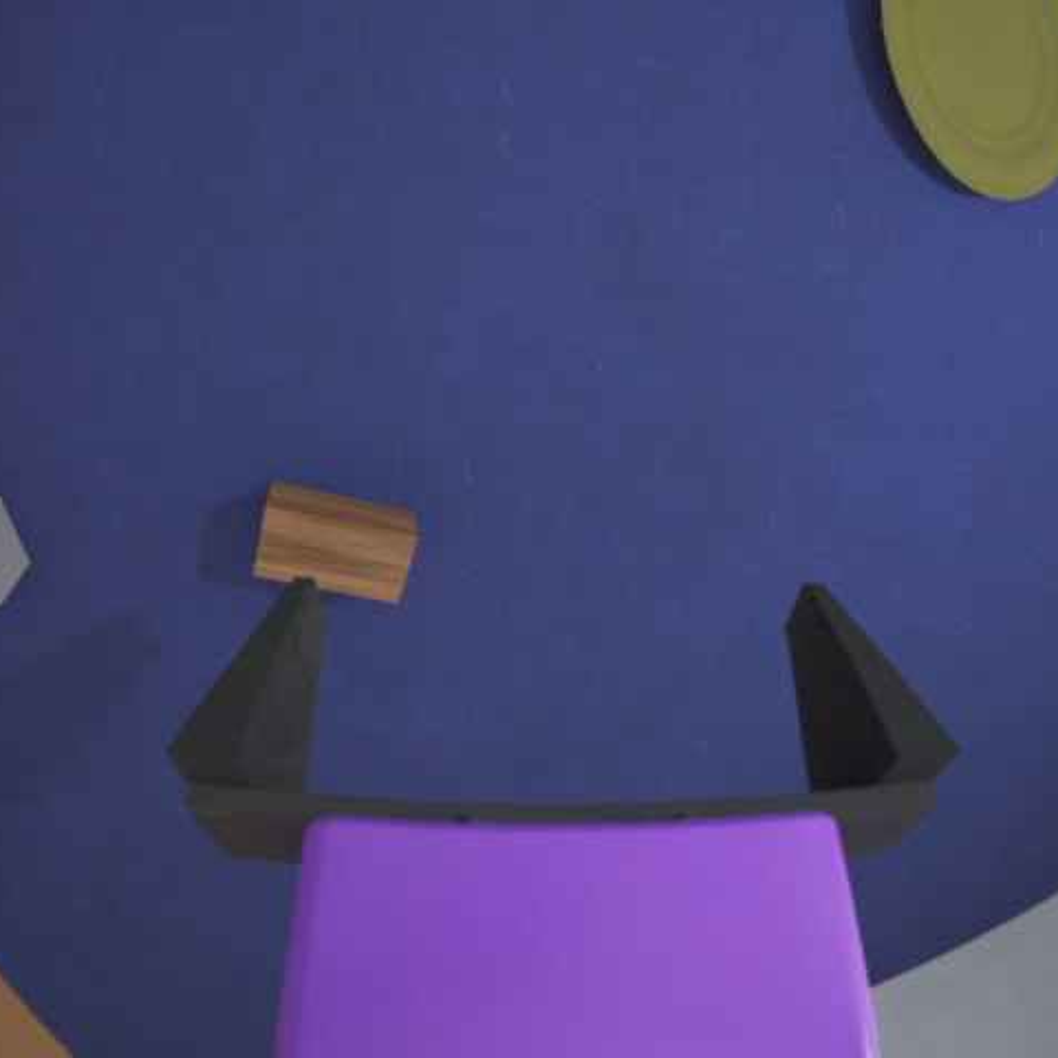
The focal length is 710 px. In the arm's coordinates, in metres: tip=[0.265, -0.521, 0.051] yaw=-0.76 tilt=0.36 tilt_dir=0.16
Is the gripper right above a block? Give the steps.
Block: pixel (336, 543)
Going straight down, the gripper lands at: (468, 415)
Offset right in the image ≈ -0.055 m
Offset up in the image ≈ -0.039 m
Image right, in the arm's axes = (cos(yaw), sin(yaw)) = (cos(-0.76), sin(-0.76)) = (0.725, -0.689)
Image up, in the arm's axes = (-sin(yaw), cos(yaw)) = (0.689, 0.725)
Move = offset right × image right + offset up × image up = -0.055 × (0.725, -0.689) + (-0.039) × (0.689, 0.725) = (-0.067, 0.010) m
Goal = tip + move = (0.265, -0.521) + (-0.067, 0.010) = (0.198, -0.511) m
Distance to move = √((-0.067)² + 0.010²) = 0.068 m
Lined up (within 0.02 m)? 0.068 ≥ 0.02, so no
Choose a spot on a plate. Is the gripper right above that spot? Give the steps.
Plate: pixel (990, 87)
Going straight down, the gripper lands at: (468, 415)
Offset right in the image ≈ 0.253 m
Offset up in the image ≈ 0.170 m
Image right, in the arm's axes = (cos(yaw), sin(yaw)) = (cos(-0.76), sin(-0.76)) = (0.725, -0.689)
Image up, in the arm's axes = (-sin(yaw), cos(yaw)) = (0.689, 0.725)
Move = offset right × image right + offset up × image up = 0.253 × (0.725, -0.689) + 0.170 × (0.689, 0.725) = (0.301, -0.051) m
Goal = tip + move = (0.265, -0.521) + (0.301, -0.051) = (0.566, -0.572) m
Distance to move = √(0.301² + (-0.051)²) = 0.305 m
Lined up (within 0.02 m)? 0.305 ≥ 0.02, so no
